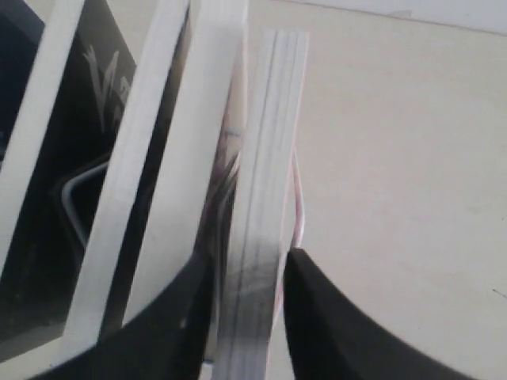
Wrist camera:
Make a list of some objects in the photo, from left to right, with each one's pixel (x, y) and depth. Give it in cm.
white plastic strip: [42, 89]; 14.5 cm
white plastic strip: [85, 317]; 12.3 cm
white plastic strip: [179, 197]; 13.0 cm
white plastic strip: [247, 309]; 10.3 cm

